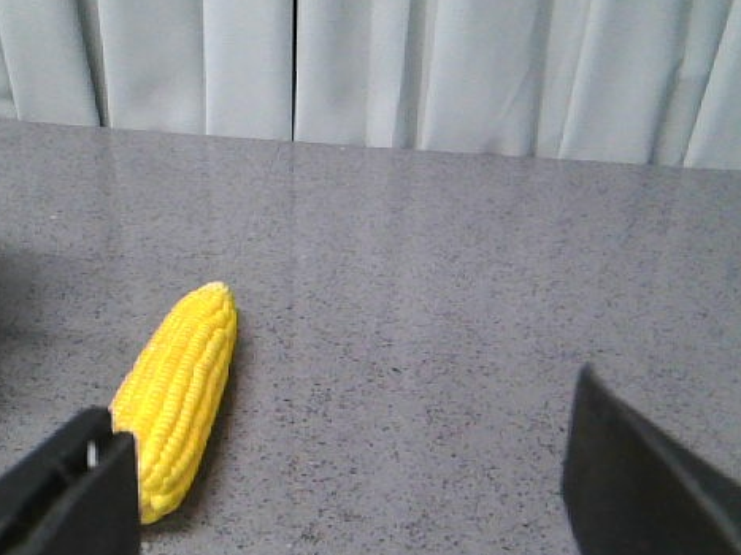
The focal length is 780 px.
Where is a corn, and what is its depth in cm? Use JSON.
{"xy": [165, 403], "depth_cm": 37.4}
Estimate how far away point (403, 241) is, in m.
0.618
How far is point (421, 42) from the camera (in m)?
0.741
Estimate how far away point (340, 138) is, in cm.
79.3
